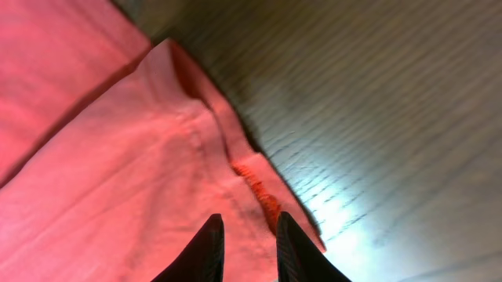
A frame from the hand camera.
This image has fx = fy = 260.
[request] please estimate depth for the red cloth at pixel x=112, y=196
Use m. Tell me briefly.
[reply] I'd estimate 0.155 meters.
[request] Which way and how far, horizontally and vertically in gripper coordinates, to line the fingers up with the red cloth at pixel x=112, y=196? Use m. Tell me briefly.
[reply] You'd move 0.084 meters left and 0.025 meters down.
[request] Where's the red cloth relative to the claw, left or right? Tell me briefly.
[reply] I'm going with left.
